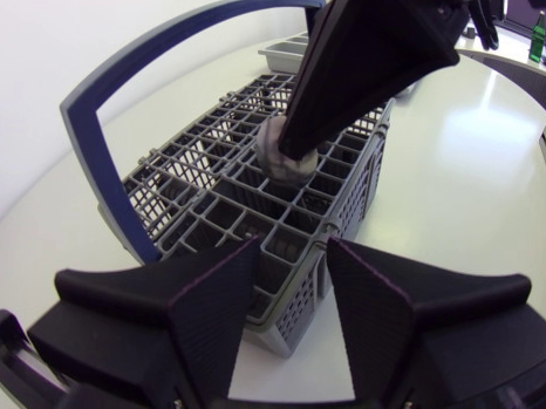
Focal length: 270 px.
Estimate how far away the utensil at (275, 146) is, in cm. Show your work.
Actual size ≈ 3.9 cm
Endpoints: (259, 128), (307, 180)
Size in the image = √((307 − 259)² + (180 − 128)²) = 71 px
Depth = focal length × actual size / size in the image = 270 × 3.9 / 71 = 14.8 cm
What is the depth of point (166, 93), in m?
0.58
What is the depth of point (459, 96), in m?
0.48
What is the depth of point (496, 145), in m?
0.35
